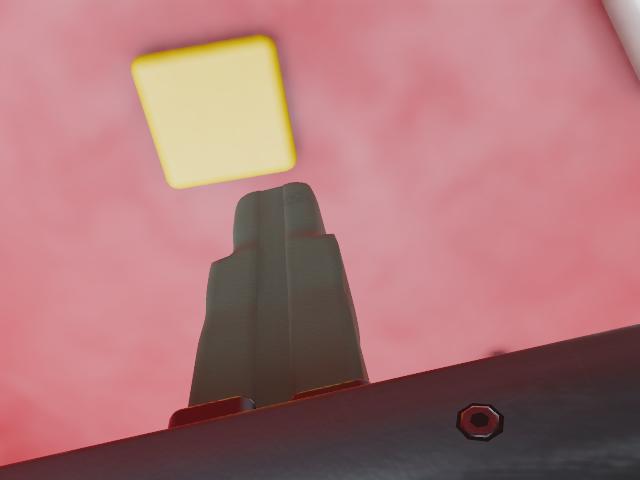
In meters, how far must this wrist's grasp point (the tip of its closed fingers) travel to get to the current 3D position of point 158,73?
0.076

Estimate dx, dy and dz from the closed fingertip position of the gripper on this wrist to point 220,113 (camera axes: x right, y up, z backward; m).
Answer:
(-0.024, 0.038, -0.046)

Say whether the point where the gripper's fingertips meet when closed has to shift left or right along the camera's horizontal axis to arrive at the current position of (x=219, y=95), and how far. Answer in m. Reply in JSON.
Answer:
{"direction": "left", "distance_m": 0.024}

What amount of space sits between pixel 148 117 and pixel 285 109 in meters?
0.048

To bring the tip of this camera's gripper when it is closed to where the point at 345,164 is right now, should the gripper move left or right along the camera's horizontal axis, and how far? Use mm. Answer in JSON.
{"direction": "right", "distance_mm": 20}

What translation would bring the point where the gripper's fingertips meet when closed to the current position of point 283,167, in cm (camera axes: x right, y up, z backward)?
(-0.3, 2.1, -5.9)

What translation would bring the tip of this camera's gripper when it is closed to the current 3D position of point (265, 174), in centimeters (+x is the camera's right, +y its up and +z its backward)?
(-1.0, 1.9, -6.2)

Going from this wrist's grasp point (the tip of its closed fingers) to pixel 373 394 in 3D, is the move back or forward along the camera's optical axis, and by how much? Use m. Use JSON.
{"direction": "back", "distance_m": 0.088}

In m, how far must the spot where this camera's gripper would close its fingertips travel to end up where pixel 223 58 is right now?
0.069

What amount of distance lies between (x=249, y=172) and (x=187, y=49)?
1.87 inches

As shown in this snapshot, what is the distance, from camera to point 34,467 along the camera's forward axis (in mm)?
67

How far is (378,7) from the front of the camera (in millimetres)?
194

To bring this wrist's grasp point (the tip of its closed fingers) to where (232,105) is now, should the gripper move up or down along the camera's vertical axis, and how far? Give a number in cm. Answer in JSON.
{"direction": "up", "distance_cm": 4.1}

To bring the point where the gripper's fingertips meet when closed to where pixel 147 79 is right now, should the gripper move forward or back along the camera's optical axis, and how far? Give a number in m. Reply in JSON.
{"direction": "forward", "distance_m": 0.039}

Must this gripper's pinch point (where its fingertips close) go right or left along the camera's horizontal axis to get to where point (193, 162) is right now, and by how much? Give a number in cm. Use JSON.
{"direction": "left", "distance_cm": 3.6}

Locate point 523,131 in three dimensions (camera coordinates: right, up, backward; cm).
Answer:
(7.9, 4.2, -22.1)

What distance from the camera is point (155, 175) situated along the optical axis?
0.721 feet

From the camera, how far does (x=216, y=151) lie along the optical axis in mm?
206

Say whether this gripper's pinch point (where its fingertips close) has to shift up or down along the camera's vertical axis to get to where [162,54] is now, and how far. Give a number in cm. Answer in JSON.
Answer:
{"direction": "up", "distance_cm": 5.6}

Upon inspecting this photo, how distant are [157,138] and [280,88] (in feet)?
0.154
